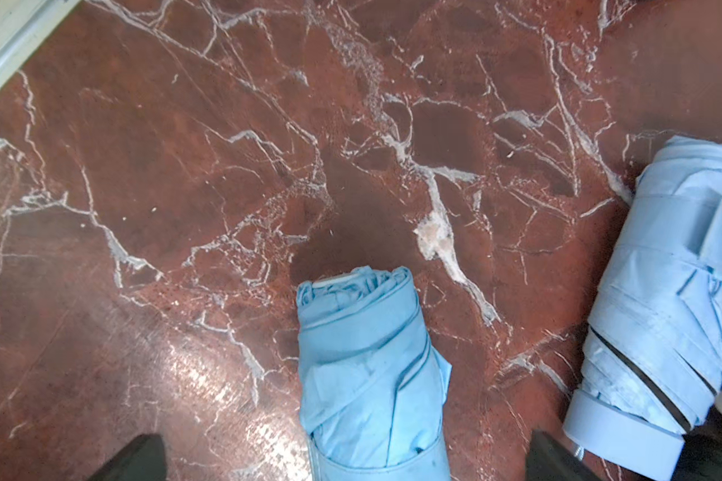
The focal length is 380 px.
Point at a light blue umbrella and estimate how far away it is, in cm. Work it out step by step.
Position in the image: (373, 371)
Edges: (302, 424), (442, 418)
Apparent span = sqrt((442 - 302)^2 + (424 - 418)^2) = 140 px
True span: about 6.0 cm
Distance = focal length * true span / apparent span = 380 * 6.0 / 140 = 16.3 cm
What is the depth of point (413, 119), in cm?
21.0
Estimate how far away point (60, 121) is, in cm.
19.8
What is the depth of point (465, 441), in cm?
20.4
